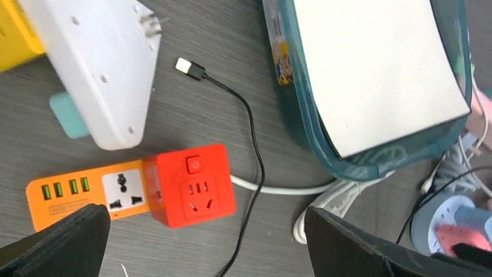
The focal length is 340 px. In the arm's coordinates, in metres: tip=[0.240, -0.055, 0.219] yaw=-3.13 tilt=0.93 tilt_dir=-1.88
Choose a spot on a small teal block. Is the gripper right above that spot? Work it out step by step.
Small teal block: at (64, 109)
Where the gripper would land: (132, 187)
Error right in the image ≈ -0.057 m
Error up in the image ≈ 0.067 m
Image right, in the arm's axes = (cos(yaw), sin(yaw)) = (cos(-3.13), sin(-3.13)) = (-1.000, -0.012)
Image up, in the arm's axes = (-sin(yaw), cos(yaw)) = (0.012, -1.000)
Move = error right × image right + error up × image up = -0.057 × (-1.000, -0.012) + 0.067 × (0.012, -1.000) = (0.058, -0.066) m
New position = tip + move = (0.240, -0.055) + (0.058, -0.066) = (0.298, -0.121) m
Length of the move = √(0.058² + (-0.066)²) = 0.088 m
Lined up (within 0.02 m)? 0.088 ≥ 0.02, so no
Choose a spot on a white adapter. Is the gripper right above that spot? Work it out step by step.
White adapter: at (99, 35)
Where the gripper would land: (132, 187)
Error right in the image ≈ -0.034 m
Error up in the image ≈ 0.115 m
Image right, in the arm's axes = (cos(yaw), sin(yaw)) = (cos(-3.13), sin(-3.13)) = (-1.000, -0.012)
Image up, in the arm's axes = (-sin(yaw), cos(yaw)) = (0.012, -1.000)
Move = error right × image right + error up × image up = -0.034 × (-1.000, -0.012) + 0.115 × (0.012, -1.000) = (0.035, -0.115) m
New position = tip + move = (0.240, -0.055) + (0.035, -0.115) = (0.275, -0.170) m
Length of the move = √(0.035² + (-0.115)²) = 0.120 m
Lined up (within 0.02 m)? 0.120 ≥ 0.02, so no
